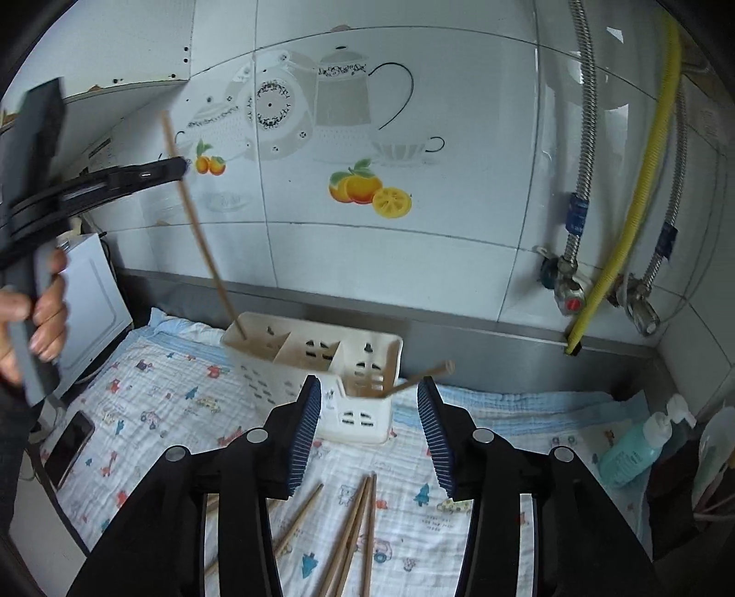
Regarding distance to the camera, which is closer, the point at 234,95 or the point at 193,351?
the point at 234,95

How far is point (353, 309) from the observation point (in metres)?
0.389

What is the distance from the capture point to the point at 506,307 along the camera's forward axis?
346 millimetres

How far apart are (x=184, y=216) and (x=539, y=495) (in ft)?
1.787

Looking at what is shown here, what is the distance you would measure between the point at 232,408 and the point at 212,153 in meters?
0.380

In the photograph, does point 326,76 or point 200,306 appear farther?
point 200,306

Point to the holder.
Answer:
(276, 349)

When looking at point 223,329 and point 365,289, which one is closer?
point 365,289

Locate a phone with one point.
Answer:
(69, 448)

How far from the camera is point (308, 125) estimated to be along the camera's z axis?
0.274m

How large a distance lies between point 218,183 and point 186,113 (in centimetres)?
13.8

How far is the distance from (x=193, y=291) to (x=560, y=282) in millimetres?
573

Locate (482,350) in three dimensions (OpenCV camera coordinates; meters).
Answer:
(0.158, 0.051, 0.362)

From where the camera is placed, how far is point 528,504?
0.801 feet

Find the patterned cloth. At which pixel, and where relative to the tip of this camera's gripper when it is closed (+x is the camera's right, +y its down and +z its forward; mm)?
(184, 413), offset (-285, 122, 226)

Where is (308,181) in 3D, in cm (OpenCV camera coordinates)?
(-7.1, -16.2, 31.8)

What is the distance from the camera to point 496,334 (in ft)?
1.124

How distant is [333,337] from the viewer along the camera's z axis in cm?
31.5

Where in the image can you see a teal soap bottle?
(638, 450)

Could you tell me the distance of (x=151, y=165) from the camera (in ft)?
0.452

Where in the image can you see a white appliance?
(92,303)

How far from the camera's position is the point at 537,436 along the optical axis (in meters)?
0.323
